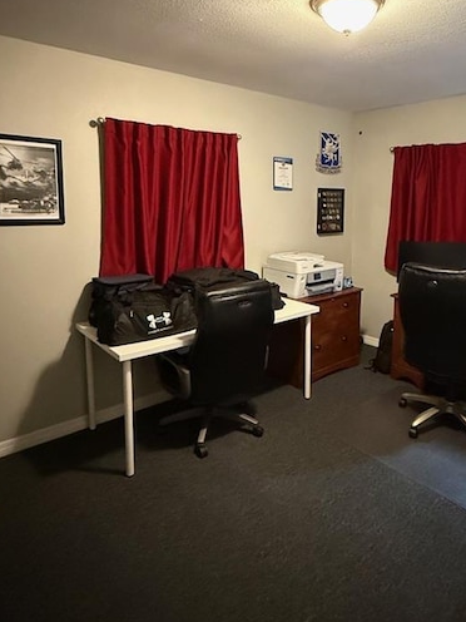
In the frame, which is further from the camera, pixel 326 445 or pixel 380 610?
pixel 326 445

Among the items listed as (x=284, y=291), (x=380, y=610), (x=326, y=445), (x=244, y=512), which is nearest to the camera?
(x=380, y=610)

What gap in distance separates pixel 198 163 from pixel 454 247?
2.18 metres

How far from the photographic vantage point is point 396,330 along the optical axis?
3.42 metres

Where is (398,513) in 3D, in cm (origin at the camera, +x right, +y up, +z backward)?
(83, -97, -210)

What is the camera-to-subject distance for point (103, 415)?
3135mm

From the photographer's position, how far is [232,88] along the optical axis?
123 inches

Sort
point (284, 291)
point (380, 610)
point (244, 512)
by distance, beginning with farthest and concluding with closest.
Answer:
point (284, 291)
point (244, 512)
point (380, 610)

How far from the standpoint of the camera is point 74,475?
2565 millimetres

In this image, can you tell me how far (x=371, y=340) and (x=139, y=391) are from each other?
2405 millimetres

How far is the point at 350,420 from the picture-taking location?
9.59ft

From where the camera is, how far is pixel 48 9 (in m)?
1.93

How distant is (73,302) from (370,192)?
2921mm

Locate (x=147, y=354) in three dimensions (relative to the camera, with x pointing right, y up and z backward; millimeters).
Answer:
(-434, -207, -2346)

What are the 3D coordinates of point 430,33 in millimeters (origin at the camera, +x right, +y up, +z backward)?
(1049, 1479, -1929)

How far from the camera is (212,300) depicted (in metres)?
2.26

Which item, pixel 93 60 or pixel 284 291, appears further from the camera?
pixel 284 291

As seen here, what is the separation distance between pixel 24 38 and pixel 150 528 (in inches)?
104

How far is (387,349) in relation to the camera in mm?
3562

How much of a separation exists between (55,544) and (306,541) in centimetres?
110

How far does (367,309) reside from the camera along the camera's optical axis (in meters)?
4.34

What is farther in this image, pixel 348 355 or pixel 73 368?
pixel 348 355

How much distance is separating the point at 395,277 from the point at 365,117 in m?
1.67
